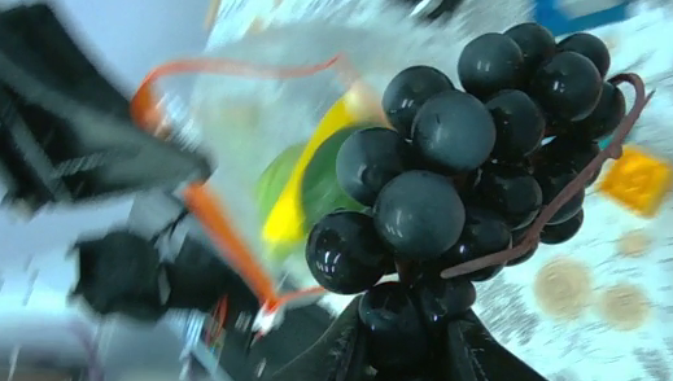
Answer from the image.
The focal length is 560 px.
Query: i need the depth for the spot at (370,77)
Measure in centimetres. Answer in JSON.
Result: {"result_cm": 52.1}
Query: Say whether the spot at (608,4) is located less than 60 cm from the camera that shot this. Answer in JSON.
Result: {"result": true}
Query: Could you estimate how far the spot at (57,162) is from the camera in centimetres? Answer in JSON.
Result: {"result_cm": 31.7}
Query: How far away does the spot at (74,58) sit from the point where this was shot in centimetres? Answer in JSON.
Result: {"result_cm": 31.2}
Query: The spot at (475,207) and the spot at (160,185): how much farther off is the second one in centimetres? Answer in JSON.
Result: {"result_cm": 18.8}
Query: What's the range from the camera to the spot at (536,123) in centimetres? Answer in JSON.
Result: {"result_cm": 12.7}
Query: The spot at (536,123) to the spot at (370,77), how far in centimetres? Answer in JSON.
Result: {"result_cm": 40.3}
